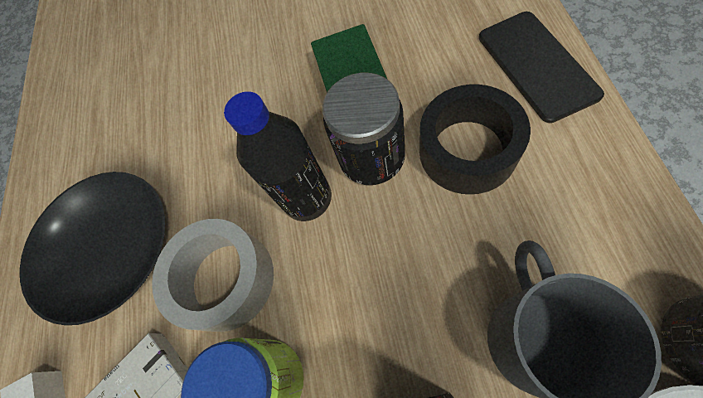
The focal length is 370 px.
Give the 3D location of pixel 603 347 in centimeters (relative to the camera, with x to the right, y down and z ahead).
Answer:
(20.7, 12.1, 30.4)

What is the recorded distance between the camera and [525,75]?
436 millimetres

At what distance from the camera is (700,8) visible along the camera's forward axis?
1412 mm

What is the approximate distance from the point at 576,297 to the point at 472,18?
37.0cm

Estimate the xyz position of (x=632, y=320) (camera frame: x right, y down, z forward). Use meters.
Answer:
(0.197, 0.085, 0.259)

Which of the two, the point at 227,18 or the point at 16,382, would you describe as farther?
the point at 227,18

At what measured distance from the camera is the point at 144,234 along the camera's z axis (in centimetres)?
44.2

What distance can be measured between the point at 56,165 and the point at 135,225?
174 millimetres

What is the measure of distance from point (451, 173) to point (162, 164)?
14.32 inches

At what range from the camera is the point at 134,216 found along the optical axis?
453mm

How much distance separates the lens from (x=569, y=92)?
1.376ft

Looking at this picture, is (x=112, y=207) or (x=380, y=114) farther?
(x=112, y=207)

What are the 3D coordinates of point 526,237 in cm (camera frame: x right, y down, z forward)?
(17.8, 3.9, 37.6)

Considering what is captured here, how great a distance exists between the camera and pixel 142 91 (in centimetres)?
53.5

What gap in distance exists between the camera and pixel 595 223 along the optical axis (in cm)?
37.0

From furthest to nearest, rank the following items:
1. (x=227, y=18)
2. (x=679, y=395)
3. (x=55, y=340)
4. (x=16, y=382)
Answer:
(x=227, y=18) → (x=55, y=340) → (x=16, y=382) → (x=679, y=395)

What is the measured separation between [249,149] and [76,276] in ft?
1.014

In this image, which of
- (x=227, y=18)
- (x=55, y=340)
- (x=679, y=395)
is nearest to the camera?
(x=679, y=395)

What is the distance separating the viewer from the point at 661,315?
0.332m

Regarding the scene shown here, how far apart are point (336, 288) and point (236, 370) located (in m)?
0.134

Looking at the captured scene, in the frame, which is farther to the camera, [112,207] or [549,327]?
[112,207]

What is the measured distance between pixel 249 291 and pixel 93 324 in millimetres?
210

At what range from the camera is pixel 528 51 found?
44.8 cm
